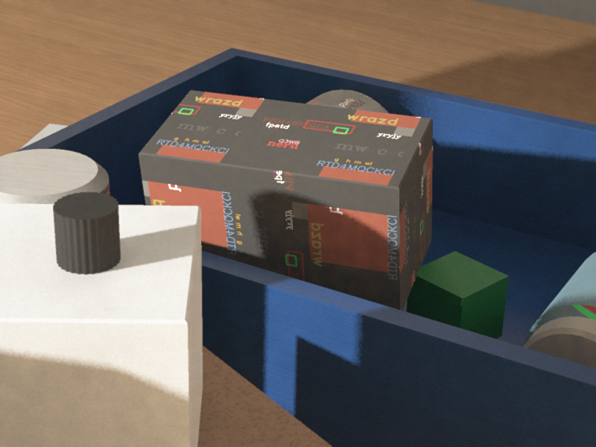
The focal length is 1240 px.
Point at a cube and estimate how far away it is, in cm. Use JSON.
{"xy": [460, 294], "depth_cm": 59.2}
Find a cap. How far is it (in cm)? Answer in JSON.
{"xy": [87, 232], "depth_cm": 35.8}
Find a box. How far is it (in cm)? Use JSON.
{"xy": [301, 188], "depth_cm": 55.9}
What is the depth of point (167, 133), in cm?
59.1
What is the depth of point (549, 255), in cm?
71.1
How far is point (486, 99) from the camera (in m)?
0.95
